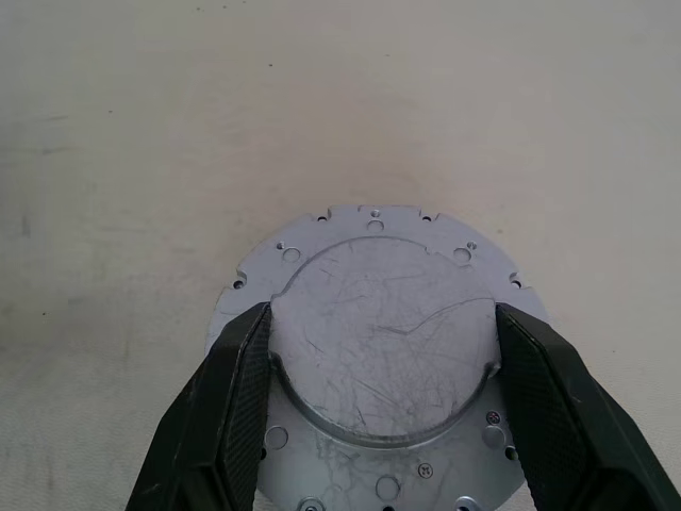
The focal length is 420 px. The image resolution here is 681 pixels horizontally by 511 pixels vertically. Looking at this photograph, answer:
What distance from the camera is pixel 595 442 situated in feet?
0.20

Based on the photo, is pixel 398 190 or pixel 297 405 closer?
pixel 297 405

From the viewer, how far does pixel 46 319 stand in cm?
13.6

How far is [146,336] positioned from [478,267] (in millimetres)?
104

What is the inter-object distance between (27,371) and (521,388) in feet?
0.45

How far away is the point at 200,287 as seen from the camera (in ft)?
0.48

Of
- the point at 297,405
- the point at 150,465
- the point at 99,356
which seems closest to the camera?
the point at 150,465

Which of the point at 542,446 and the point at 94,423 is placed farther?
the point at 94,423

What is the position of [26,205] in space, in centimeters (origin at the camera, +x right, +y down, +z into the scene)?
(-12.1, -1.8, 16.1)

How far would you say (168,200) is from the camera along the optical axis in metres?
0.17

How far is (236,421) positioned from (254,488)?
0.063ft

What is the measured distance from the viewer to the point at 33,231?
0.15 metres

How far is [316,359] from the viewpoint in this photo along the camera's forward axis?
92 millimetres

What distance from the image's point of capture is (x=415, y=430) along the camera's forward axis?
0.273 ft

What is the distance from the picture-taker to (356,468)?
0.276ft

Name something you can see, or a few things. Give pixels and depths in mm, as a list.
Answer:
- lid [384,351]: 92 mm

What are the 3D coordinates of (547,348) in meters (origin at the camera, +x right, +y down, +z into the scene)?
(0.039, 0.018, 0.078)

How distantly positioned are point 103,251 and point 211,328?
0.246ft
